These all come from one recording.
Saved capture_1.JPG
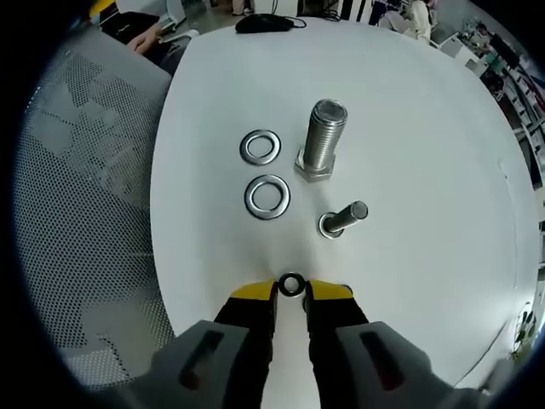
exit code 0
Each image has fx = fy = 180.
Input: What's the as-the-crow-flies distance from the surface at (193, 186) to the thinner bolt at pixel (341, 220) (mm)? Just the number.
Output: 125
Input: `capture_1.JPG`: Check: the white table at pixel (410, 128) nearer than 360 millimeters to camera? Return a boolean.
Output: true
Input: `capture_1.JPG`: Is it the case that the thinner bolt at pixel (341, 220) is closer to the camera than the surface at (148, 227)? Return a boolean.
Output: true
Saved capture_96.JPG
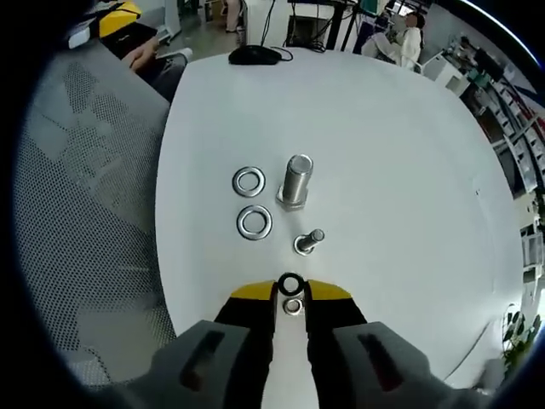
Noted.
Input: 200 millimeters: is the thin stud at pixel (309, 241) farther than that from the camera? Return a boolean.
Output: false
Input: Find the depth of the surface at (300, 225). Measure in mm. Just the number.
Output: 182
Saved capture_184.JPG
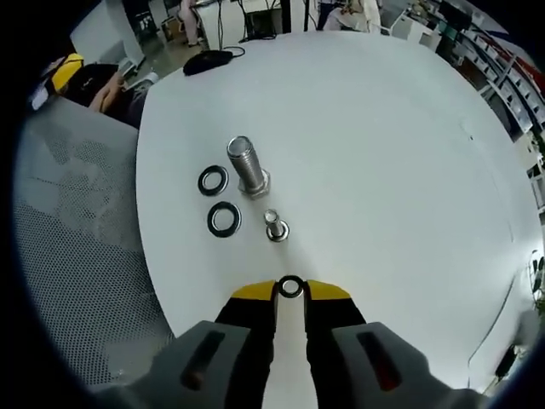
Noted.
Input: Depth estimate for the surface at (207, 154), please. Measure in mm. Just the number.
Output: 196
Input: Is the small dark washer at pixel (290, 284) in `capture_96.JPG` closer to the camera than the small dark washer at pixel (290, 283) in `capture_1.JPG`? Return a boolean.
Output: false
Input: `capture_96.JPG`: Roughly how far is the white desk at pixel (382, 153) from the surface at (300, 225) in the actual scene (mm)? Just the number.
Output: 164
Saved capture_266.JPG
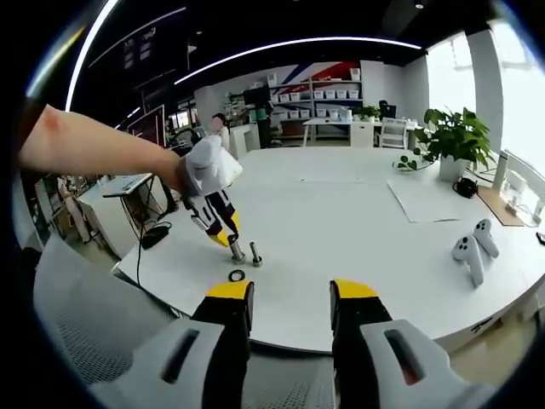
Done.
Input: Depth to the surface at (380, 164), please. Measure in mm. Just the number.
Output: 787
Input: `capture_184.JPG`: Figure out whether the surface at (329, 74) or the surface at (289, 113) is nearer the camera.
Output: surface at (289, 113)
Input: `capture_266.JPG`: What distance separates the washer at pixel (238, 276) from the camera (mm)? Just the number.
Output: 335
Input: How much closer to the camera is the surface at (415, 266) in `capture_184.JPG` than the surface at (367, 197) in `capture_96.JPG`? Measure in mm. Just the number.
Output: 55
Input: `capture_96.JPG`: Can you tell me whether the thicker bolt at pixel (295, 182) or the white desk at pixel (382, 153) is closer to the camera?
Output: thicker bolt
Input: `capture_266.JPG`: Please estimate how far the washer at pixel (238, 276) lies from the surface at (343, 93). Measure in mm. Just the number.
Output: 5493
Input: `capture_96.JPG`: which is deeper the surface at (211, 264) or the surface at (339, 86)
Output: surface at (339, 86)
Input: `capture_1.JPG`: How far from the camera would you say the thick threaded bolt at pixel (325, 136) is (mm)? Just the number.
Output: 92
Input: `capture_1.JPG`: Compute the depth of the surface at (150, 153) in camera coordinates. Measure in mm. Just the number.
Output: 175
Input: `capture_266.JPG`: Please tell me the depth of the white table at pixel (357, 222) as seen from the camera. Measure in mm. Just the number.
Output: 442
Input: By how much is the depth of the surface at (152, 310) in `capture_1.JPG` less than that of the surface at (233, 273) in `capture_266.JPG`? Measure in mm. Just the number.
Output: 220
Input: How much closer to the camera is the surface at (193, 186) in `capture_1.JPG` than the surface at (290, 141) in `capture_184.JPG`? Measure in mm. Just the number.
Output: 52
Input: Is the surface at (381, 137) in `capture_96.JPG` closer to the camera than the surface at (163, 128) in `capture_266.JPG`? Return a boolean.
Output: true
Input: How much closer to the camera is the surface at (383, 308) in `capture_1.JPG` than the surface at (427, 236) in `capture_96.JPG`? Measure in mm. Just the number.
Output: 73
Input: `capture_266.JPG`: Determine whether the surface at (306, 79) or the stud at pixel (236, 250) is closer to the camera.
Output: stud at pixel (236, 250)
